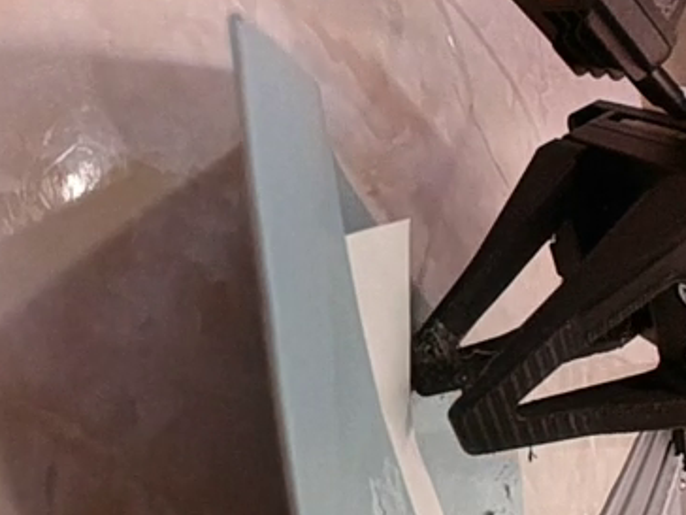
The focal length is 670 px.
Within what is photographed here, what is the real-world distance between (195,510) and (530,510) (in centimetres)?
15.9

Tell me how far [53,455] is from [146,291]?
35 millimetres

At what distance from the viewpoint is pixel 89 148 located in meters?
0.114

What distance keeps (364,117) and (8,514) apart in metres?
0.141

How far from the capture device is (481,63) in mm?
275

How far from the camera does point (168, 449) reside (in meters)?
0.114

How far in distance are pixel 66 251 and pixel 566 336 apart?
105 mm

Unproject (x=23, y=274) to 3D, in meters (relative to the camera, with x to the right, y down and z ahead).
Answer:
(-0.051, 0.002, 0.099)

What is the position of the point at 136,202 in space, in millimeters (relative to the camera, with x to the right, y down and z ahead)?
(-38, -11, 121)

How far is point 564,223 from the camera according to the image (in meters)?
0.181

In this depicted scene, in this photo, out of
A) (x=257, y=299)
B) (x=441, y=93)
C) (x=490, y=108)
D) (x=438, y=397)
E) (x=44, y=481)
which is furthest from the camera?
(x=490, y=108)

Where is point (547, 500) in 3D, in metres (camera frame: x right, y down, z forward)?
(0.082, 0.095, 0.244)

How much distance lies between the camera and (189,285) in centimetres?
12.7

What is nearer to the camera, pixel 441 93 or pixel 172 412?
pixel 172 412

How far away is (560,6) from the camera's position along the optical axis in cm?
13.6

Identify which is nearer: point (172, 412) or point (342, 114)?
point (172, 412)

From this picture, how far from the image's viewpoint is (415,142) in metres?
0.211

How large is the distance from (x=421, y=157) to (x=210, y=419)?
120 mm

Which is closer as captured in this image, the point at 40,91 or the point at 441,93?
the point at 40,91

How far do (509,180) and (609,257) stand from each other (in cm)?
13.2

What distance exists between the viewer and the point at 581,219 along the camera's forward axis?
0.181 m

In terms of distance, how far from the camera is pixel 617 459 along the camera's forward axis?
0.332 meters

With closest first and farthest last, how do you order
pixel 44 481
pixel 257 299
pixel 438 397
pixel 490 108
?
pixel 44 481, pixel 257 299, pixel 438 397, pixel 490 108
